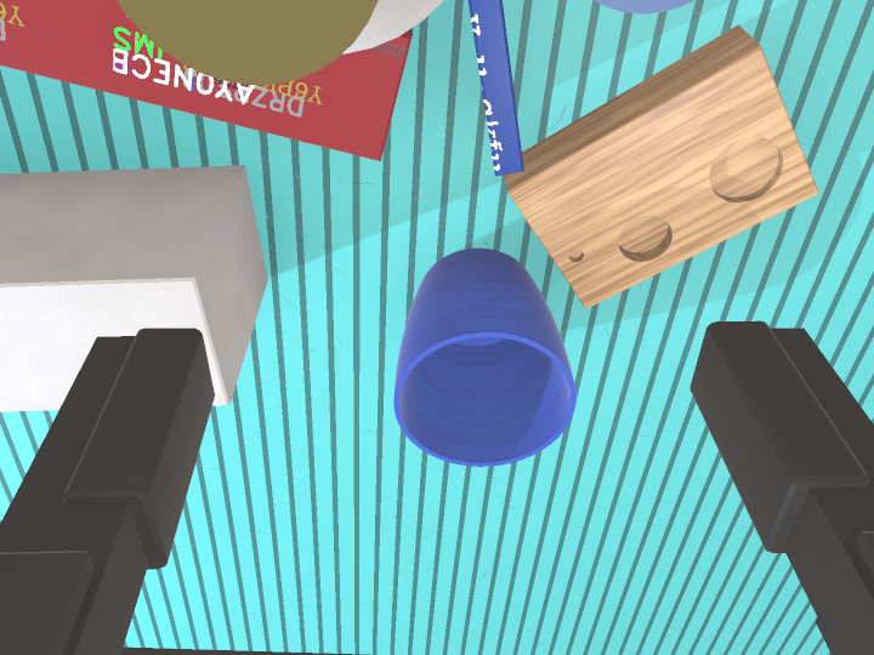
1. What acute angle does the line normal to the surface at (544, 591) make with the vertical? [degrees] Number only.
0
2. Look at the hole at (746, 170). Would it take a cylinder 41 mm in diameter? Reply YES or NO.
NO
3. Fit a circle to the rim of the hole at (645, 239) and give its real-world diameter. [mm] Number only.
19
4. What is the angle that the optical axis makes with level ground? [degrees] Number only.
53
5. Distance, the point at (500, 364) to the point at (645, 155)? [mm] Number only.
107
